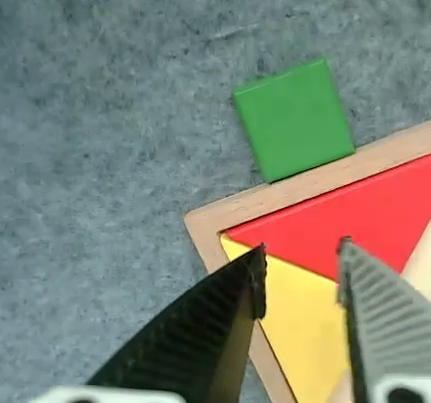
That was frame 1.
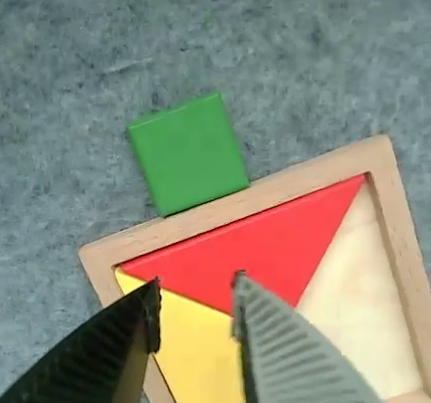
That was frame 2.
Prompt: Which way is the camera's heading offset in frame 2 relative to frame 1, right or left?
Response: right

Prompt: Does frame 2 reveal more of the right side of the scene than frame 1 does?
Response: yes

